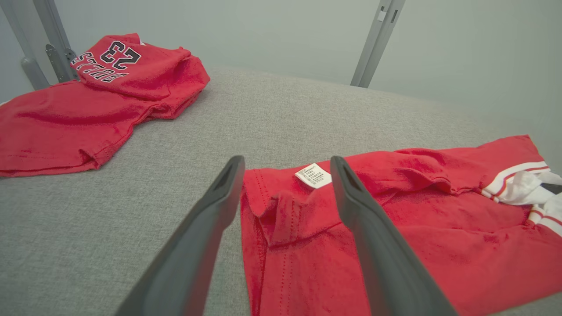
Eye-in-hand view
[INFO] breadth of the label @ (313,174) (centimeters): 2.4
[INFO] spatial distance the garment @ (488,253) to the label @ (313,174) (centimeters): 15.5
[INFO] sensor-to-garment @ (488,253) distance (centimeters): 16.5
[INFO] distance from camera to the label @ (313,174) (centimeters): 18.8
